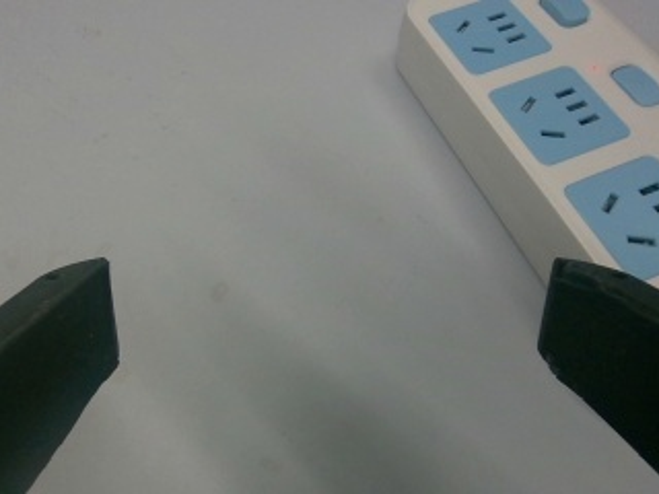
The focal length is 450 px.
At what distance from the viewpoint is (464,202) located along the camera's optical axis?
0.176 metres

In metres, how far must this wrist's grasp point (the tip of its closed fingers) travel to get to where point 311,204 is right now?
0.065

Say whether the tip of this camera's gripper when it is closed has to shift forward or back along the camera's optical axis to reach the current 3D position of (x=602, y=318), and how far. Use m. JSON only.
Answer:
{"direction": "back", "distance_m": 0.031}

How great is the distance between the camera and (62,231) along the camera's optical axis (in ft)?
0.537

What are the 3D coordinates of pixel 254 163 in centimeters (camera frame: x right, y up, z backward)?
(-3.1, 3.4, -18.1)

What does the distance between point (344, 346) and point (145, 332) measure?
0.068m

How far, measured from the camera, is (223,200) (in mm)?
173

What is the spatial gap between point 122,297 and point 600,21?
0.205m

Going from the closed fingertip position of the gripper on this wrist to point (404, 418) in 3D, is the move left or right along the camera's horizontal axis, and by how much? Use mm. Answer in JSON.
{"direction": "right", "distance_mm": 25}

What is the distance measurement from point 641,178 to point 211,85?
0.547 feet

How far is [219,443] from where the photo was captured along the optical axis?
0.135 meters

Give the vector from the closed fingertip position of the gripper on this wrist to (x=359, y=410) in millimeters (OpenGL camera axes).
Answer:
(11, -45, -29)

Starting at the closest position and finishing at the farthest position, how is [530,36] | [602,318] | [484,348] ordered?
[602,318] → [484,348] → [530,36]

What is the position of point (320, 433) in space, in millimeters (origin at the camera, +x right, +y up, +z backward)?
(-3, -57, -138)

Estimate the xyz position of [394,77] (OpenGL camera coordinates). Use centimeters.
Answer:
(2.9, 7.6, -20.4)

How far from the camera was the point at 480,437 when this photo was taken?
140 mm

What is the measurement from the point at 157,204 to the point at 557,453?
0.159 m

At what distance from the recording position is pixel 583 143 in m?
0.153

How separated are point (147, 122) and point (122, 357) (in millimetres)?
102

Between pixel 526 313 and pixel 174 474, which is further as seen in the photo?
pixel 526 313

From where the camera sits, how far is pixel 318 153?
18.4 centimetres

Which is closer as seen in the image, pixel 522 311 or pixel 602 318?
pixel 602 318

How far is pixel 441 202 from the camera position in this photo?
0.577ft

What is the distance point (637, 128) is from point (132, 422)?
189mm

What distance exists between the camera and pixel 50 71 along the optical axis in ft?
0.656

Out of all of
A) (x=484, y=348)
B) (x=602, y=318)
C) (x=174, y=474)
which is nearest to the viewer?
(x=602, y=318)

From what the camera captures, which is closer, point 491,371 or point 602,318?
point 602,318
